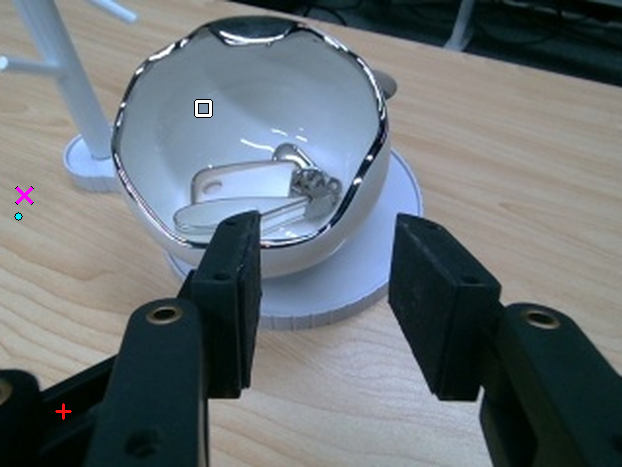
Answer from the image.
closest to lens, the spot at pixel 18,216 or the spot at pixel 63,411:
spot at pixel 63,411
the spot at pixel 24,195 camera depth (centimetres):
29
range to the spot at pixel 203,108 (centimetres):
25
